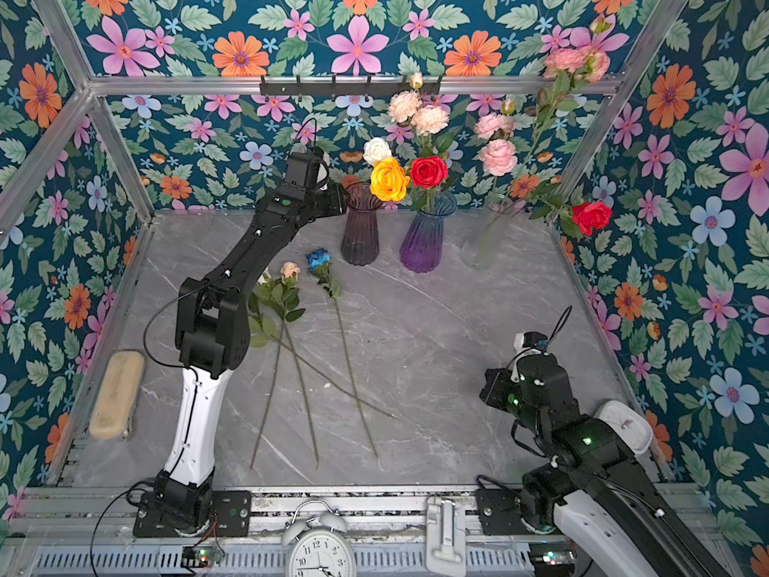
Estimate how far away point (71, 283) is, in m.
0.93
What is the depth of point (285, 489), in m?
0.78
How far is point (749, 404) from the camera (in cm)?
69.0
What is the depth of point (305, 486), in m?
0.78
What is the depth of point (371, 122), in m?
1.04
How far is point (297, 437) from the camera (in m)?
0.84
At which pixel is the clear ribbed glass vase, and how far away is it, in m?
(490, 236), 1.027 m
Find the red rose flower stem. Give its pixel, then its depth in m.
(580, 220), 0.715 m
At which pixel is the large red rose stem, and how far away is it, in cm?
(429, 172), 69.4 cm
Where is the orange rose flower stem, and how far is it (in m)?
(389, 181), 0.700 m
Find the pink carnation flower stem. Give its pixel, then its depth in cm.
(498, 152), 87.4 cm
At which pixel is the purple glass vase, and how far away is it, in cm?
(422, 246), 102.0 cm
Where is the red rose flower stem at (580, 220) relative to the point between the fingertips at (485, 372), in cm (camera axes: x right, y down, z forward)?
12.0, -28.9, -11.1
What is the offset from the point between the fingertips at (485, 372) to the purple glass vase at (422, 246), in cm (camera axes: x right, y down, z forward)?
-8.0, -24.8, 19.4
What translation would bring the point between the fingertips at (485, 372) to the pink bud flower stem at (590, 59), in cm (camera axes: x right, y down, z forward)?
22.5, -62.6, 3.3
